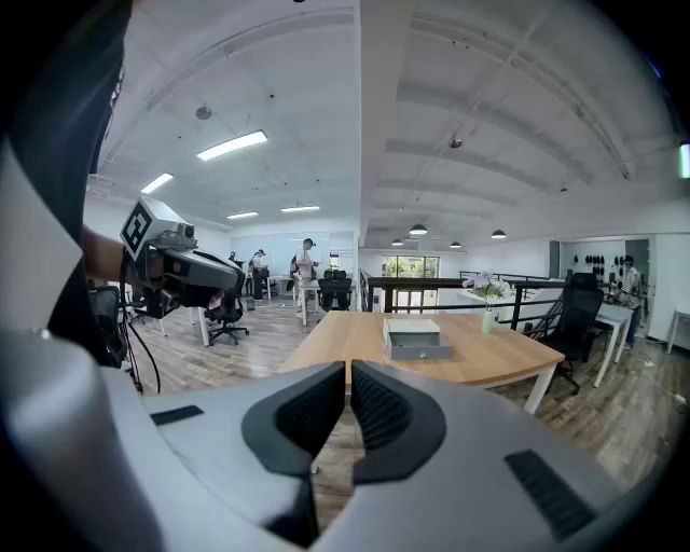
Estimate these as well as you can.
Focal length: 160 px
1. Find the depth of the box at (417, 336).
0.67 m
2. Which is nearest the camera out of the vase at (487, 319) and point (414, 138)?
The vase at (487, 319)
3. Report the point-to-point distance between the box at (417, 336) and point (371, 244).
6.19 m
